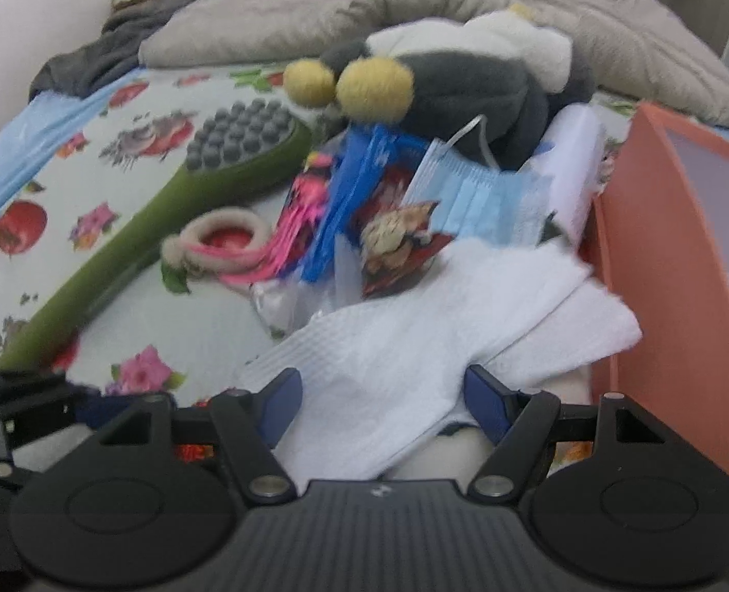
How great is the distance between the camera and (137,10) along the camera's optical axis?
623 mm

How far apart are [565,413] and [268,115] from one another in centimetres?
29.2

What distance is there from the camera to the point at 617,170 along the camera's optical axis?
0.698 ft

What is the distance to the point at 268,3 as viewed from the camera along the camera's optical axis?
480 mm

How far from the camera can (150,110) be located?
37.8cm

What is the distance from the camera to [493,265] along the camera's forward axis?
178 mm

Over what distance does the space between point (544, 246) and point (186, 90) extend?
1.489ft

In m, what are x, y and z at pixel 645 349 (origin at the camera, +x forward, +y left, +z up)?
(0.143, -0.132, -0.027)

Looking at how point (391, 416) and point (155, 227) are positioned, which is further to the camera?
point (155, 227)

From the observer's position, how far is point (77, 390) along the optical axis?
0.475 ft

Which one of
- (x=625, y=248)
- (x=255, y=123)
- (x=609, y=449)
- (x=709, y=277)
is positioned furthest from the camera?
(x=255, y=123)

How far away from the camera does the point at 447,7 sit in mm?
381

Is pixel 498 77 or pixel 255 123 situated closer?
pixel 498 77

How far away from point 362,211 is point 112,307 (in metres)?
0.192

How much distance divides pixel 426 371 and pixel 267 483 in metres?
0.095

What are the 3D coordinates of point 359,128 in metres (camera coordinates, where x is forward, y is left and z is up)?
(0.232, 0.004, 0.108)

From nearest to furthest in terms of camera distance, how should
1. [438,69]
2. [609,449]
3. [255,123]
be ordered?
[609,449], [438,69], [255,123]

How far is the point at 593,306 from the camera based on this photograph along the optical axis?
0.138m

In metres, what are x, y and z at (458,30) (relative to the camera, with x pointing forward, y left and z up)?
(0.249, -0.074, 0.216)

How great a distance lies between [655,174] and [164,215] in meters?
0.323

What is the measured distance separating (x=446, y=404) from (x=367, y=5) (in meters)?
0.480

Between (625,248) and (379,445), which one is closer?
(379,445)

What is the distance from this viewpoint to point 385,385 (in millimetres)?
142
